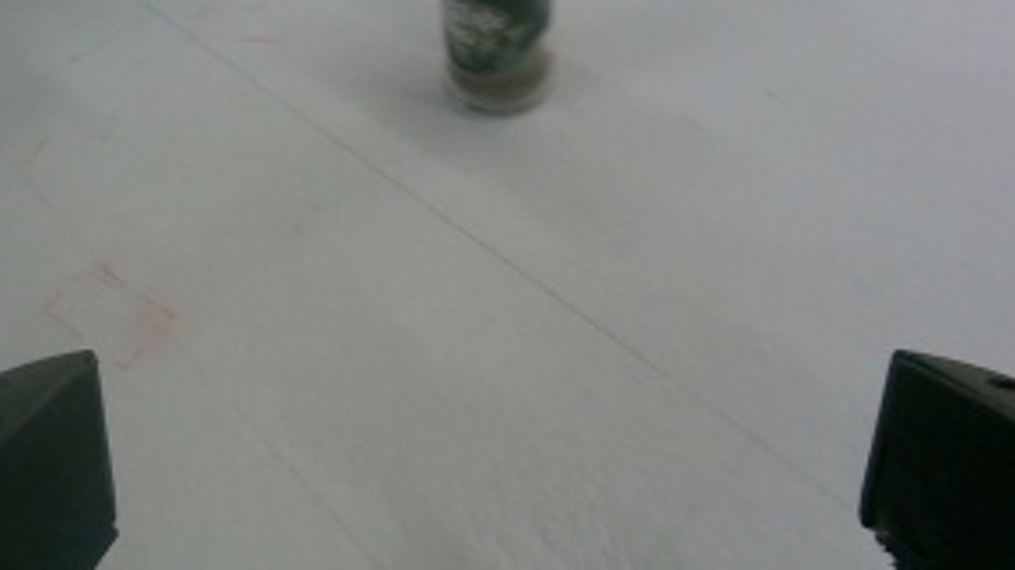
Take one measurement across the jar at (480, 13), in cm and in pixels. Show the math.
Real size ≈ 3.6 cm
Edge pixels: (442, 13), (551, 13)
Apparent size = 551 − 442 = 109 px
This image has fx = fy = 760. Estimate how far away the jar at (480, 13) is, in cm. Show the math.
Distance from the camera = focal length × real size ÷ apparent size = 760 × 3.6 ÷ 109 = 25.1 cm
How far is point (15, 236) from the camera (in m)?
0.27
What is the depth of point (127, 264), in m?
0.26
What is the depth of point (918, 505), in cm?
7.9
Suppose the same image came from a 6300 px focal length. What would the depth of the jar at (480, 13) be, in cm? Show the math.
Distance from the camera = focal length × real size ÷ apparent size = 6300 × 3.6 ÷ 109 = 208.1 cm
